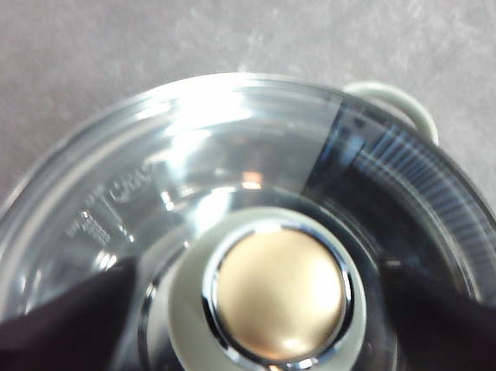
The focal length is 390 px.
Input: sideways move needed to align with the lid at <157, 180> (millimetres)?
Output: 56 mm left
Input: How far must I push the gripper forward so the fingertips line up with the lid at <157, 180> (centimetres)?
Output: 9.5 cm
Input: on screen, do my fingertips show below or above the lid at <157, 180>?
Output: below
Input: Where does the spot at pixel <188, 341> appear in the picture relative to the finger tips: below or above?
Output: below
